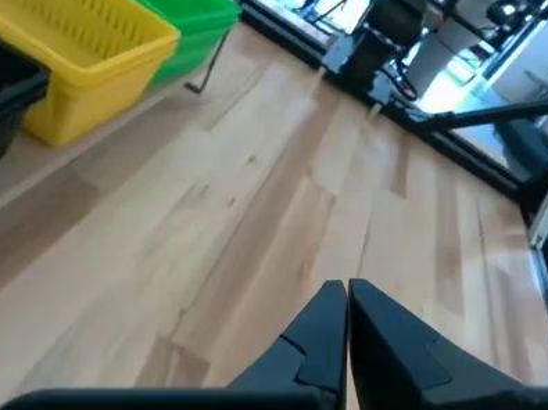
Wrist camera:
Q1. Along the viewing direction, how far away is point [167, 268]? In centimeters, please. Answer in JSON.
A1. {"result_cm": 34.1}

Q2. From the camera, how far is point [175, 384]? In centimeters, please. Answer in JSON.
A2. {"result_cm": 28.3}

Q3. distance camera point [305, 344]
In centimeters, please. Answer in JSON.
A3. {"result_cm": 7.1}

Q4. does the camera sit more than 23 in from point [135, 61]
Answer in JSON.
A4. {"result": false}

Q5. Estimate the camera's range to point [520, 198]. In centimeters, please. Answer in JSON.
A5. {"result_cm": 75.1}

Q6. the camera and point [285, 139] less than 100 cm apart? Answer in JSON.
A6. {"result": true}

